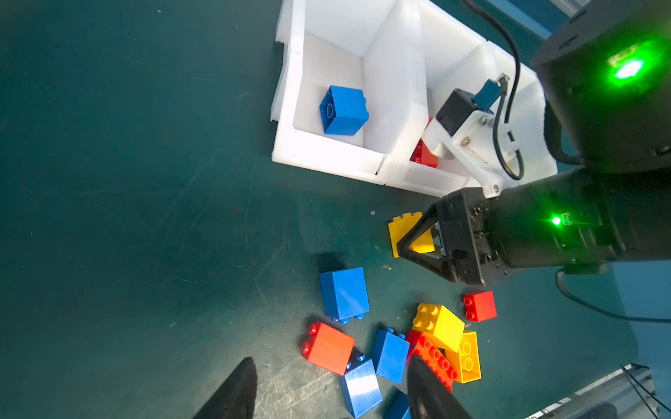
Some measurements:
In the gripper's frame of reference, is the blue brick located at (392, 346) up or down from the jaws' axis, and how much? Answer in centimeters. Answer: The up/down move of the end effector in its own frame that lines it up with the blue brick located at (392, 346) is 12.0 centimeters down.
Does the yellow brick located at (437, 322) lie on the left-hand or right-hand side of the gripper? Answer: The side of the gripper that the yellow brick located at (437, 322) is on is the right.
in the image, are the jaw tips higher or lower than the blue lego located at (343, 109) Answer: In the image, the jaw tips appear lower than the blue lego located at (343, 109).
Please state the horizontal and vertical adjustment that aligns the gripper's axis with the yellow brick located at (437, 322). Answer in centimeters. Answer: Aligning the claw with the yellow brick located at (437, 322) in the tool frame takes 11.1 centimeters right and 10.7 centimeters down.
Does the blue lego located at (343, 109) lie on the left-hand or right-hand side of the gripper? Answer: The side of the gripper that the blue lego located at (343, 109) is on is the right.
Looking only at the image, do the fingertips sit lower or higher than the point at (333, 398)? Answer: In the image, the fingertips appear higher than the point at (333, 398).
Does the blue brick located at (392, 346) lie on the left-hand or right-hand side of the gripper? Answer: The side of the gripper that the blue brick located at (392, 346) is on is the right.
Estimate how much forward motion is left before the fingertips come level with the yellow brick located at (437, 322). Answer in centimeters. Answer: In the pointing direction, the distance still to close between the jaws and the yellow brick located at (437, 322) is 11.3 centimeters.
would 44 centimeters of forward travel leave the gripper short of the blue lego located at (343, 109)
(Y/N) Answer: N.
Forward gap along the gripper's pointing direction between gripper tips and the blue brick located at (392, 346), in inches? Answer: In the gripper's forward direction, the gap from the tips to the blue brick located at (392, 346) measures 3.8 inches.
